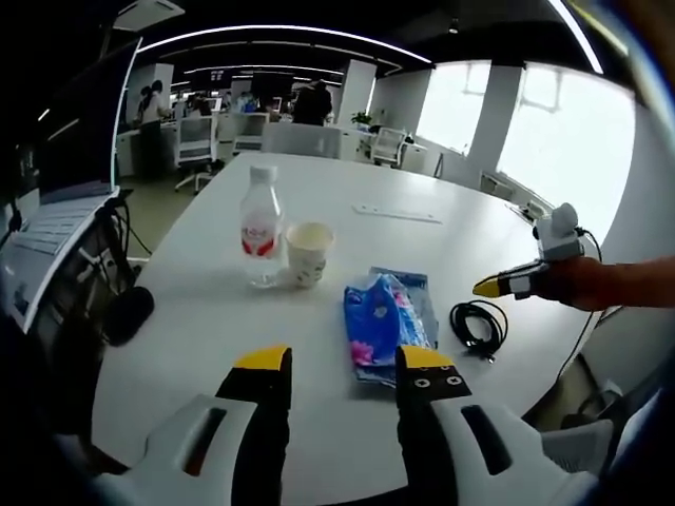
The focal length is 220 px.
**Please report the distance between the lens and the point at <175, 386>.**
Roughly 15.6cm from the viewpoint.

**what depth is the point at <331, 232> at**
It's roughly 32.1cm from the lens.

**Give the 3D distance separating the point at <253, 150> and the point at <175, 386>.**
It comes to 260.6cm.

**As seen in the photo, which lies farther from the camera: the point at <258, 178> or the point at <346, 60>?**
The point at <346, 60>, by depth.

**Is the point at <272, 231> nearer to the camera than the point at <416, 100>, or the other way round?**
The point at <272, 231>, by the look of it.

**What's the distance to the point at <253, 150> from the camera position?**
Estimated at 223.6cm.

